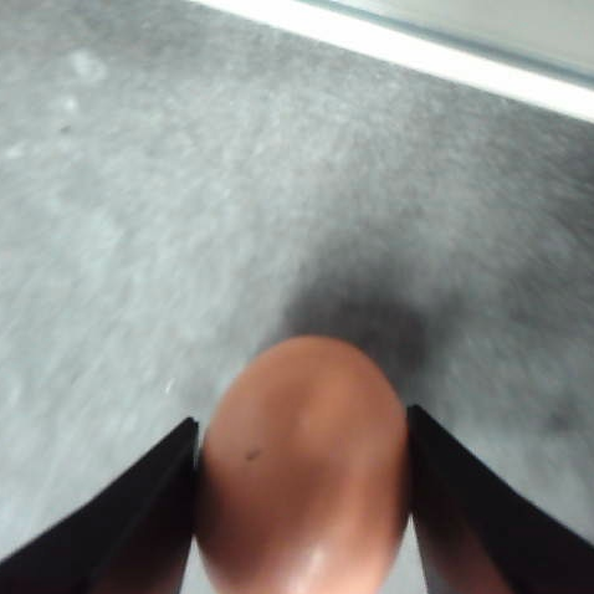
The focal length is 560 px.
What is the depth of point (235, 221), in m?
0.142
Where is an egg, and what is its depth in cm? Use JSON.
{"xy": [302, 506], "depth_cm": 8.9}
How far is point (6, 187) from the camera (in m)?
0.153
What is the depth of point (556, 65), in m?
0.095
